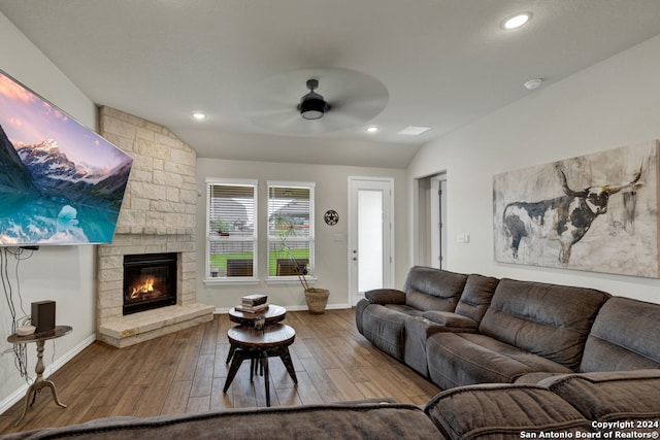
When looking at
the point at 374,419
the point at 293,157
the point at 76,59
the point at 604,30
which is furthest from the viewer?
the point at 293,157

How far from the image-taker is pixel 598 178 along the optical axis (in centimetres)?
292

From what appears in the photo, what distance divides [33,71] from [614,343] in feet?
15.5

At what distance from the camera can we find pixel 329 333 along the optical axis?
4.51 m

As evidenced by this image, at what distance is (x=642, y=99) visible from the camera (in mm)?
2633

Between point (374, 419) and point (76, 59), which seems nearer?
point (374, 419)

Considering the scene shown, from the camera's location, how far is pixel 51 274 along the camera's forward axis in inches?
121

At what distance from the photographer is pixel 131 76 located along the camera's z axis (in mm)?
3199

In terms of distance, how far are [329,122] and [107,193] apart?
7.64 feet

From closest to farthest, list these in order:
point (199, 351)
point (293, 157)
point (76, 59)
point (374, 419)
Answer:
point (374, 419) → point (76, 59) → point (199, 351) → point (293, 157)

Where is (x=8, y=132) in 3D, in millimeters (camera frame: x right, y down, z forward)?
(-1939, -529, 2014)

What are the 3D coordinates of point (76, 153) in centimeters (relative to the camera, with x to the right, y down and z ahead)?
(-208, -55, 274)

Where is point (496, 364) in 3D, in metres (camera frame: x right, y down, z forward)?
(1.15, 1.00, 2.31)

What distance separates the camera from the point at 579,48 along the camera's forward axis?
270cm

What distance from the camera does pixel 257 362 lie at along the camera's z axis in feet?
10.2

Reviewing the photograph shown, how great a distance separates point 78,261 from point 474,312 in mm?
4181

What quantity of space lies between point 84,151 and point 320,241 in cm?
380

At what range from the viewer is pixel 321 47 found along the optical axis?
2.68 metres

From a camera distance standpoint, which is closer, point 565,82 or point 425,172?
point 565,82

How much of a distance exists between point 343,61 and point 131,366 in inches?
140

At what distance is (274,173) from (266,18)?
11.9 ft

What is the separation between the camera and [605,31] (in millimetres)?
2465
